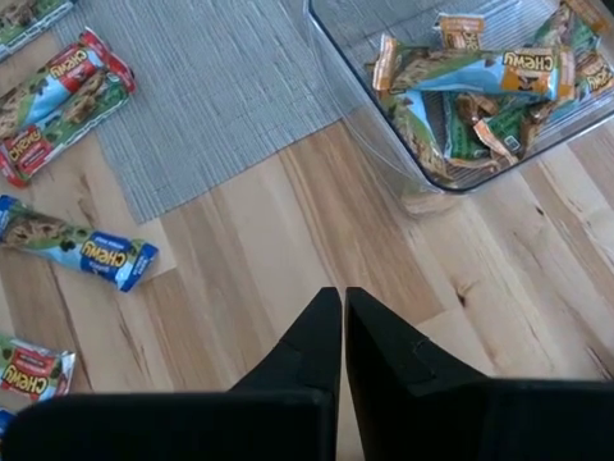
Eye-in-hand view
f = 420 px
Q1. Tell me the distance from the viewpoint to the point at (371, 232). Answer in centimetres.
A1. 31.4

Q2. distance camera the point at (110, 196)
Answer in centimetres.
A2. 33.2

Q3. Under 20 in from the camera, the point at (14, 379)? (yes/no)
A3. Yes

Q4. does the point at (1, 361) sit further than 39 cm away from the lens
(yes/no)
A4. No

